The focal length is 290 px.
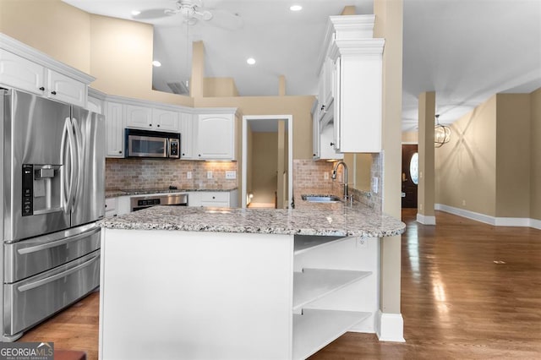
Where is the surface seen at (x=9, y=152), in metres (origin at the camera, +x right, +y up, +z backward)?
(-1.78, 0.19, -1.97)

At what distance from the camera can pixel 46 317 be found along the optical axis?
2.22 metres

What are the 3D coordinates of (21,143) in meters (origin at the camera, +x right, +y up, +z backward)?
(-1.75, 0.26, -2.04)

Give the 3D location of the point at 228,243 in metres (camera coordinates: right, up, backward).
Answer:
(-0.23, -0.35, -1.59)

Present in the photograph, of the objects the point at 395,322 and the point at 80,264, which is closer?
the point at 395,322

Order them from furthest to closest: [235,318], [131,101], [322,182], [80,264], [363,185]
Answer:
[322,182] > [131,101] > [363,185] > [80,264] > [235,318]

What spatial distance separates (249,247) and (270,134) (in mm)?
8486

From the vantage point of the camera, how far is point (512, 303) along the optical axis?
2674mm

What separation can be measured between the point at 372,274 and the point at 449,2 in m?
3.24

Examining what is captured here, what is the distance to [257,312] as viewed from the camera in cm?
156

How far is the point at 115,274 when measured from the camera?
1.65m

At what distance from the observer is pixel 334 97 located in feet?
7.47

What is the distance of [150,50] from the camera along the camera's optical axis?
4.44m

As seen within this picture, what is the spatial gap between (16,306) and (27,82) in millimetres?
1668

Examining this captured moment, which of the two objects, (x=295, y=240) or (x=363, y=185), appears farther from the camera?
(x=363, y=185)

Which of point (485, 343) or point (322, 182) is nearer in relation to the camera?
point (485, 343)

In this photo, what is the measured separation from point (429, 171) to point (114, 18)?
6637 mm

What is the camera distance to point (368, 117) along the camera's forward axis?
2.17 metres

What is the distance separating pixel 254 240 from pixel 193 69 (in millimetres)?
4245

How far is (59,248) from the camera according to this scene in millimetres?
2324

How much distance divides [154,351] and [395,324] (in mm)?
1601

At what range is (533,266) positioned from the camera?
12.1 feet

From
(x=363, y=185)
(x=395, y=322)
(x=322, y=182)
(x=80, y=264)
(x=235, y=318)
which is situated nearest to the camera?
(x=235, y=318)
